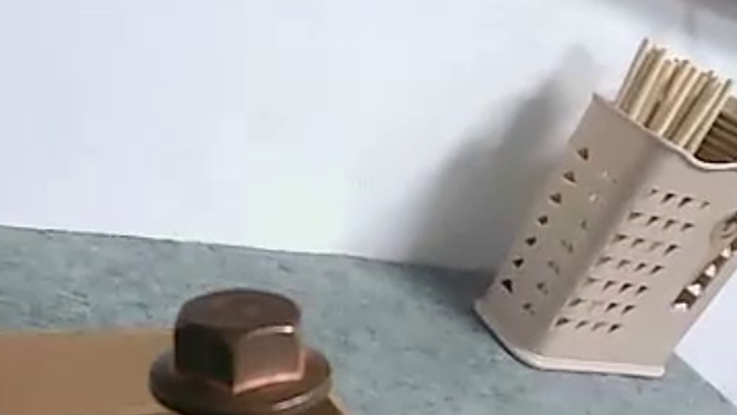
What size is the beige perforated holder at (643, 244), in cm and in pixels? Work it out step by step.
Real size ~ 16.0 cm
Edges: (566, 368), (689, 156)
Size in the image = sqrt((689 - 566)**2 + (368 - 156)**2) = 245 px
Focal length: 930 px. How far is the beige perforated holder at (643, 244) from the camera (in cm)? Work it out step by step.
Distance = focal length * real size / size in the image = 930 * 16.0 / 245 = 60.7 cm
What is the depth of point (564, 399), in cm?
60.0
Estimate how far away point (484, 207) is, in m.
0.680
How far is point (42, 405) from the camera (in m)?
0.372
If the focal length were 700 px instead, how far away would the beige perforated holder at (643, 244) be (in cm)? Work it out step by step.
Distance = focal length * real size / size in the image = 700 * 16.0 / 245 = 45.7 cm
